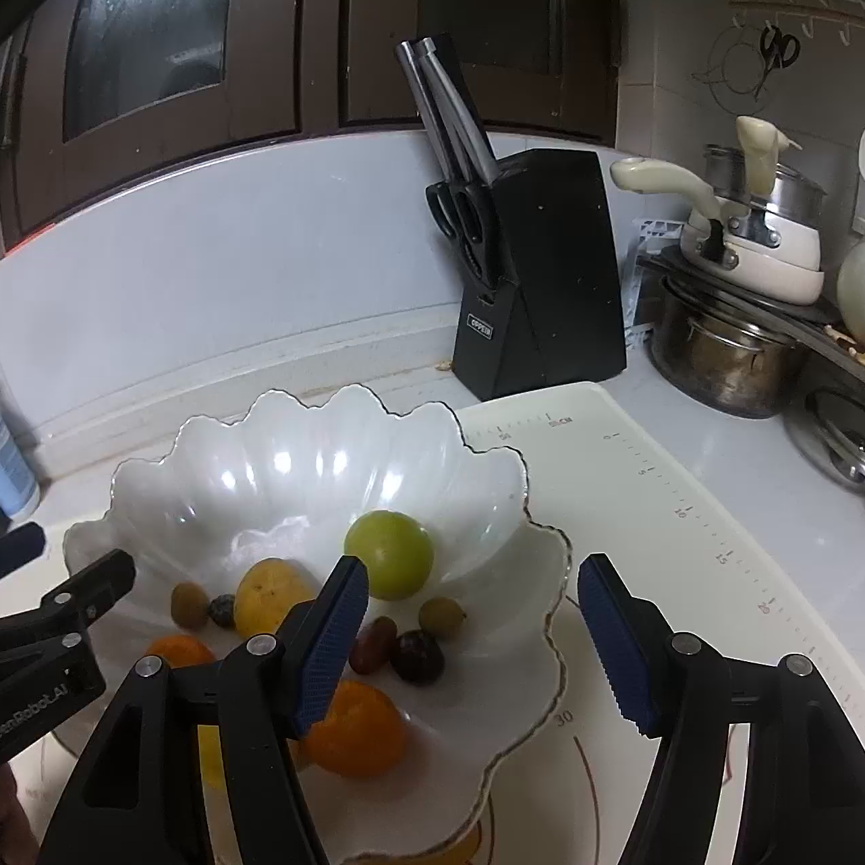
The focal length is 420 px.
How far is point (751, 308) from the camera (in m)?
0.312
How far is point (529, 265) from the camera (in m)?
0.300
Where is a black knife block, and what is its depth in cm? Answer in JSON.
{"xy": [550, 324], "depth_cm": 34.5}
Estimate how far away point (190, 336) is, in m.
0.318
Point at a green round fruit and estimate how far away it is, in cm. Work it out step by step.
Location: (393, 546)
Edge pixels: (366, 513), (416, 592)
Size in the image = √((416 - 366)² + (592 - 513)²) = 93 px
Physical size ≈ 4.8 cm
Distance from the camera = focal length × physical size / size in the image = 420 × 4.8 / 93 = 21.7 cm
